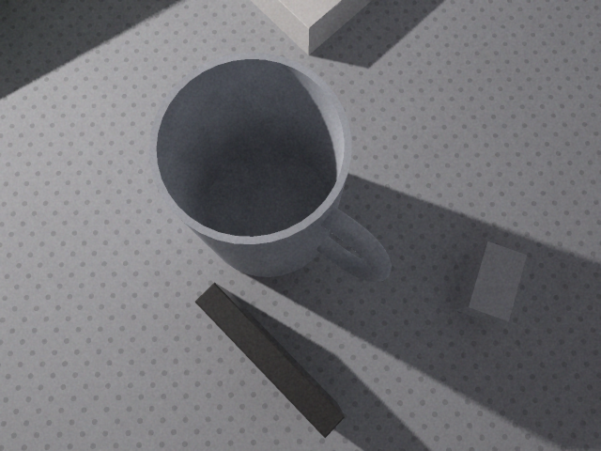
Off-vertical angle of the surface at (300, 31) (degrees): 0
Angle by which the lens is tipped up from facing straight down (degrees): 12
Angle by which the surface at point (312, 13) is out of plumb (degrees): 90
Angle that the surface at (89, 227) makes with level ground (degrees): 0
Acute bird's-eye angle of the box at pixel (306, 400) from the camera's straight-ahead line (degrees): 45
